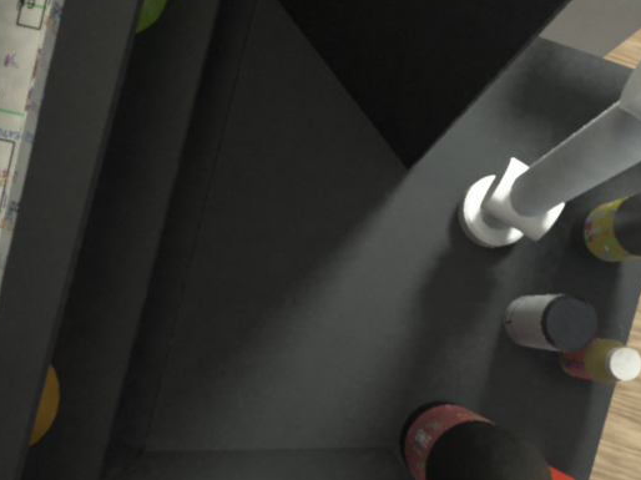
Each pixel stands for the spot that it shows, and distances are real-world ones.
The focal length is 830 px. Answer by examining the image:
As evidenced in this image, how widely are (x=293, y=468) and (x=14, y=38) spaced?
0.48 metres

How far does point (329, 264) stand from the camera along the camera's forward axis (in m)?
0.87

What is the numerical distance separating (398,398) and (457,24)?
0.45 metres

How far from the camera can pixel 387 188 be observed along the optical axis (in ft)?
2.88

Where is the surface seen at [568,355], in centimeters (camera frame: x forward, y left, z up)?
(84.3, -25.5, -11.9)

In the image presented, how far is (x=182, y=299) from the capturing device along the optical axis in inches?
33.77

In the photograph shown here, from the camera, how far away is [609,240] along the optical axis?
0.78 metres

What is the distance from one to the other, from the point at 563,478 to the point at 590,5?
0.69 metres

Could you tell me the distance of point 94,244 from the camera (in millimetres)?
620

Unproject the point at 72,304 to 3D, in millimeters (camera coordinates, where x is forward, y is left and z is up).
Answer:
(615, 180, -48)

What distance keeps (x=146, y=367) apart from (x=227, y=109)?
0.27 m

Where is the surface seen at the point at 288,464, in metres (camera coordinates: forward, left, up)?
(0.762, 0.029, -0.207)

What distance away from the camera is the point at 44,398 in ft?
1.82

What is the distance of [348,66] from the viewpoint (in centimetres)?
81.1

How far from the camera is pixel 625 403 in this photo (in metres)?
1.62

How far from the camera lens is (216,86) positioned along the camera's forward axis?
86.5 cm
